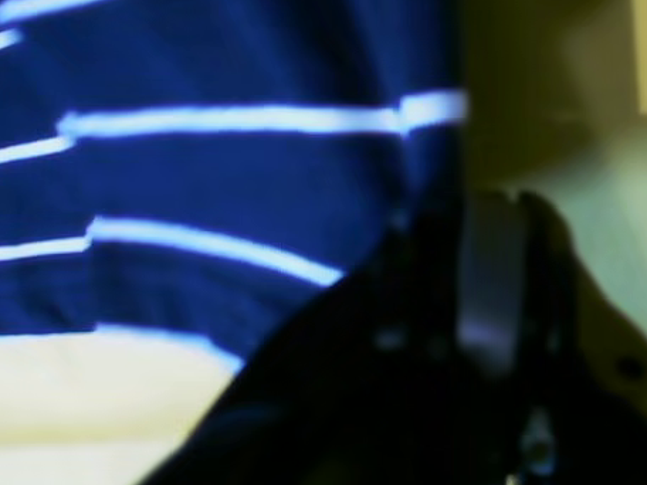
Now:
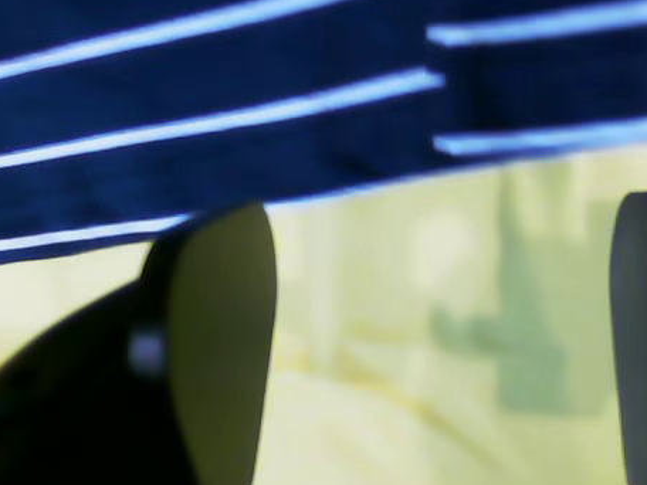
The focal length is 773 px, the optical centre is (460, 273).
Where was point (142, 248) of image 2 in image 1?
hidden
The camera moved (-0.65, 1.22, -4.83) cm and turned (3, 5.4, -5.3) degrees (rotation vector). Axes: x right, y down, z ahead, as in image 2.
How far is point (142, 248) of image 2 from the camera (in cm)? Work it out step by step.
Same point in image 1: hidden, so can't triangulate
Depth by eye ≈ 25.4 cm
